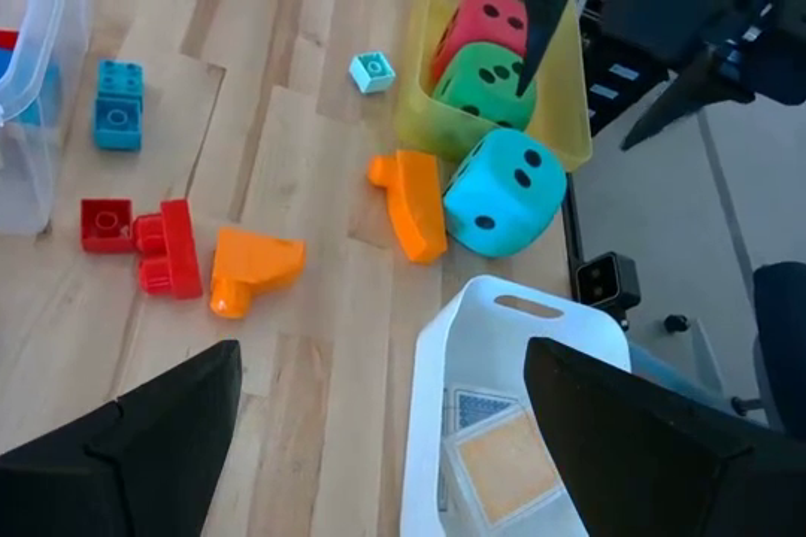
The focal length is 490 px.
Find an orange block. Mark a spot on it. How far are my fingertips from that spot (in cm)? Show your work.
Where the fingertips would meet: pixel (388, 357), depth ≈ 11.0 cm
Orange block: pixel (257, 261), depth ≈ 33.8 cm
Forward = object depth - fingertip depth = 33.8 - 11.0 = 22.8 cm
Right of the fingertips ≈ -7.0 cm
Down from the fingertips ≈ -2.7 cm
Distance = sqrt(forward^2 + right^2 + down^2) = sqrt(22.8^2 + (-7.0)^2 + (-2.7)^2) = 24.0 cm
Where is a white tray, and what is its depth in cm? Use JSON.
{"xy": [473, 340], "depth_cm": 38.4}
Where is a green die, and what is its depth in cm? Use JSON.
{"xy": [476, 87], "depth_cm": 42.1}
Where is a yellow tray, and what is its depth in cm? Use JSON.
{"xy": [436, 127], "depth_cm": 43.6}
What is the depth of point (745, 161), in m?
2.280
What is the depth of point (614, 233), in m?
1.817
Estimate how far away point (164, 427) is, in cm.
7.1
